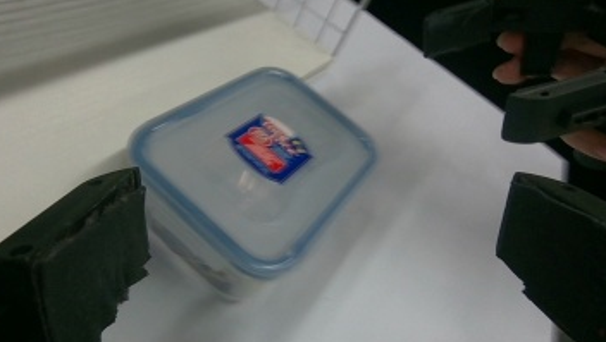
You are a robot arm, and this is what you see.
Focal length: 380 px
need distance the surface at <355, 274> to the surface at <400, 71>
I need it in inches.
10.5 inches
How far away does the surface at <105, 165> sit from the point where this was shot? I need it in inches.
7.2 inches
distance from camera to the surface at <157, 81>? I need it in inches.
9.2 inches
